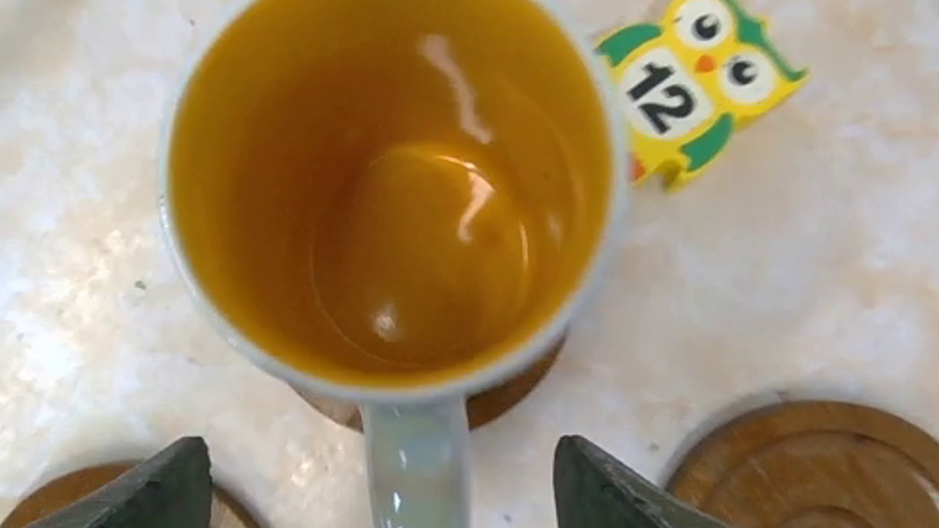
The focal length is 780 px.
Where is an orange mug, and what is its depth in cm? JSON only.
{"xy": [342, 63], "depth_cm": 16.4}
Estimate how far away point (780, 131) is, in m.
0.263
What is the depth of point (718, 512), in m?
0.251
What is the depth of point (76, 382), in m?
0.276
